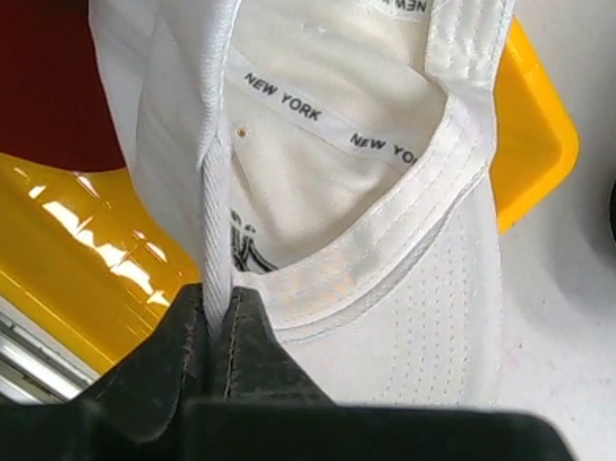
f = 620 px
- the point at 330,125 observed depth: 24.6cm.
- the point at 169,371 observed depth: 8.9cm.
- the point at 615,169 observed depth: 41.7cm.
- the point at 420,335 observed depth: 24.0cm.
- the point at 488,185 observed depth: 25.6cm.
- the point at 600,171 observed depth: 41.4cm.
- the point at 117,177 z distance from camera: 30.7cm.
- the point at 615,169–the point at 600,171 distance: 1.1cm.
